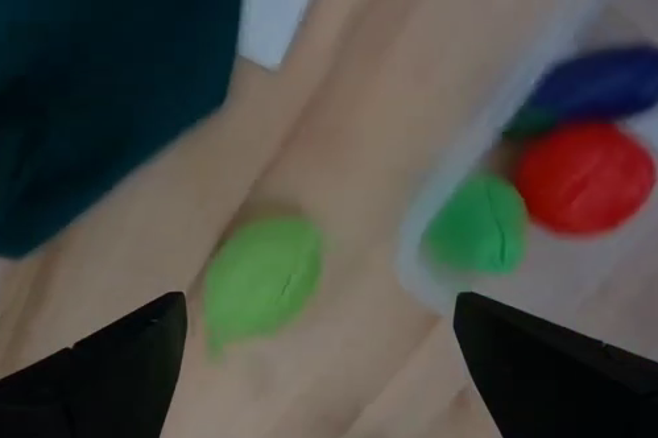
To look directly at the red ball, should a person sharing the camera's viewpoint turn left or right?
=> Right
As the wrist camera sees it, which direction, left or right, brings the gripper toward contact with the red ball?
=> Right
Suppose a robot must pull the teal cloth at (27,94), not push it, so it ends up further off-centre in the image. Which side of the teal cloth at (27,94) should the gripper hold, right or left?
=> Left
